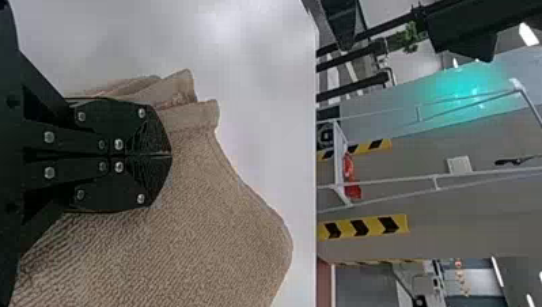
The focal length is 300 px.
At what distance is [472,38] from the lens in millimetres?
1638

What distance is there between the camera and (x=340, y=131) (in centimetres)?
215.1

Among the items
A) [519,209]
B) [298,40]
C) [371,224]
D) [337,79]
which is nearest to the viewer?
[298,40]

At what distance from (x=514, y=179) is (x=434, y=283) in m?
7.003

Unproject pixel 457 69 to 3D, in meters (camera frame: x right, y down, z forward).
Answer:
(1.434, -0.645, 2.265)

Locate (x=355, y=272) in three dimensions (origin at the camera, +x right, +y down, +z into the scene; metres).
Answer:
(1.013, 1.434, 3.549)

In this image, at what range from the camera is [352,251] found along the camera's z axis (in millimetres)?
2340

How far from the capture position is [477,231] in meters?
1.820

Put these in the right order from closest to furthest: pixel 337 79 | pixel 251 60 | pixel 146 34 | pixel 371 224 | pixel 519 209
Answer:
pixel 146 34 → pixel 251 60 → pixel 519 209 → pixel 371 224 → pixel 337 79

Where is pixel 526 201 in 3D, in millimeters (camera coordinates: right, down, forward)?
(1375, 260, 1584)

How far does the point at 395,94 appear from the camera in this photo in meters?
2.416

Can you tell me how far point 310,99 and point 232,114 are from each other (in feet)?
0.918

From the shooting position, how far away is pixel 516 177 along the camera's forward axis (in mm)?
1603

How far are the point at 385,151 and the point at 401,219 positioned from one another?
21.13 inches

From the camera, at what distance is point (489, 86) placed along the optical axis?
2049 mm

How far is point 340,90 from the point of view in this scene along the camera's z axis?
6.802 feet

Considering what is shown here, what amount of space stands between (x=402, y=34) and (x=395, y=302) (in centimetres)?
809.2

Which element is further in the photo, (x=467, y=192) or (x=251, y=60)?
(x=467, y=192)

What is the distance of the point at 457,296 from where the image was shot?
429.98 inches

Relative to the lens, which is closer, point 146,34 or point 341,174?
point 146,34

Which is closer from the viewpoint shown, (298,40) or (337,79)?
(298,40)

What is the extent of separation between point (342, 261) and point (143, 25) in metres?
2.649

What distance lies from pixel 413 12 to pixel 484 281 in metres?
12.690
